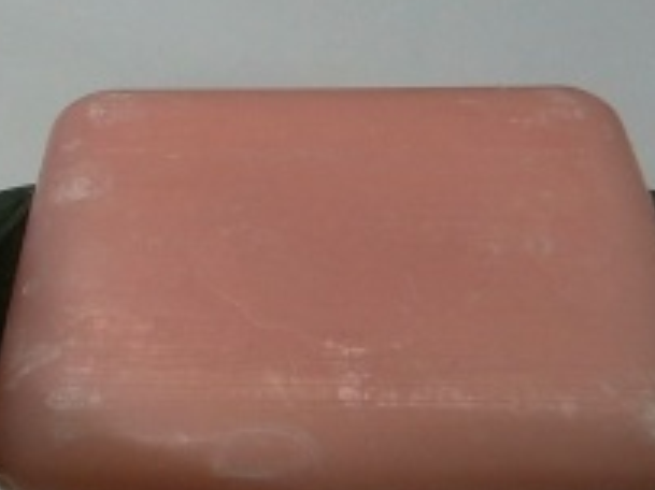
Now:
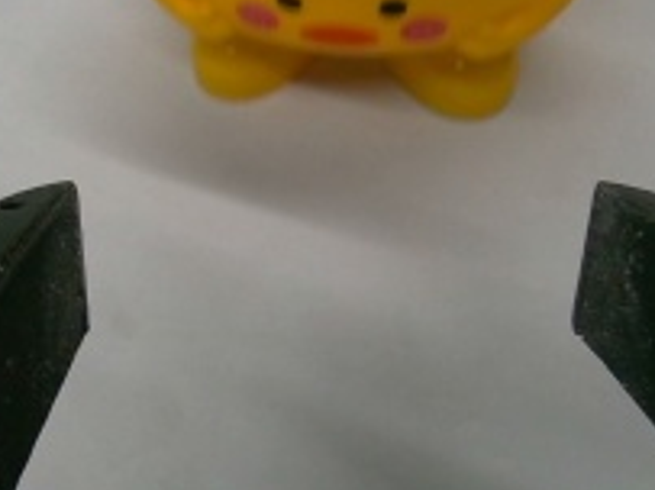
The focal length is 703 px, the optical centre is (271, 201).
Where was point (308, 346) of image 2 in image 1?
out of view
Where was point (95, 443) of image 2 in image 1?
out of view
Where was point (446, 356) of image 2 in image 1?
out of view
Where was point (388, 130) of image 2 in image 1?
out of view
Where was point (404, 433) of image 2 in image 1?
out of view
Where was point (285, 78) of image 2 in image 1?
hidden
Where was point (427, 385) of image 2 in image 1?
out of view
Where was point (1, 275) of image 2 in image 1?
on the gripper
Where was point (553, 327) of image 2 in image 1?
out of view
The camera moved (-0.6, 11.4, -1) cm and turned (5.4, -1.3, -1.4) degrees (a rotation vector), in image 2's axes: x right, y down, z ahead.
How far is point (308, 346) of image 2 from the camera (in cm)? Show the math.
In image 1: out of view, so can't triangulate
Estimated depth ≈ 15.7 cm
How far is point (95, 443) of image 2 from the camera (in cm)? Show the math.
In image 1: out of view, so can't triangulate
Estimated depth ≈ 14.9 cm
